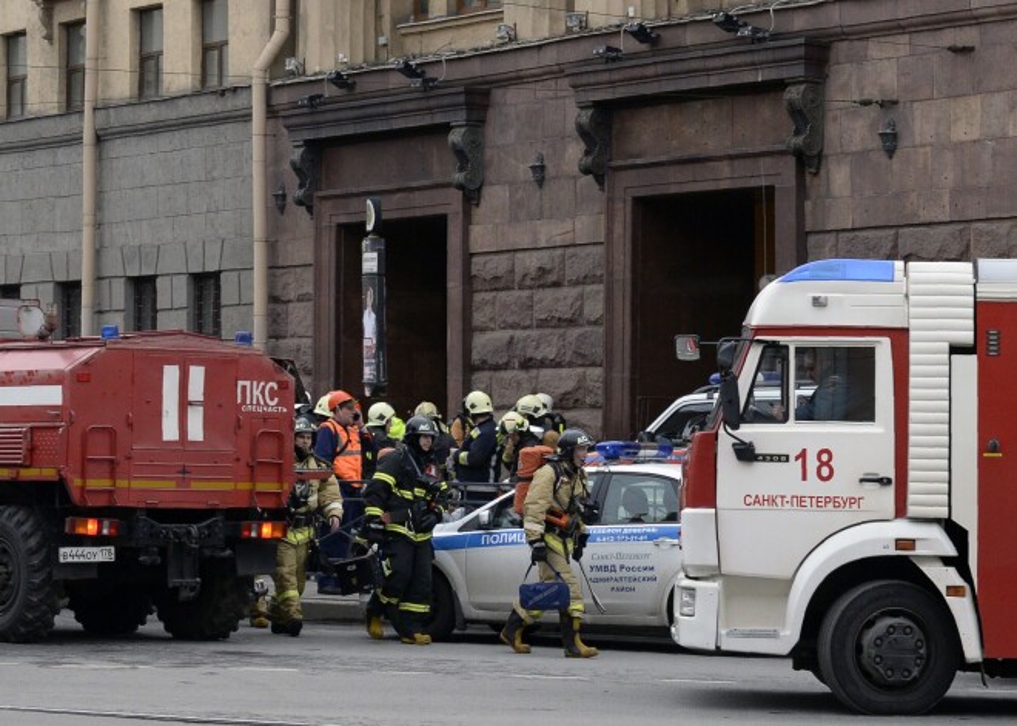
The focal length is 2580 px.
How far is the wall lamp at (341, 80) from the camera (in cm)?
3328.1
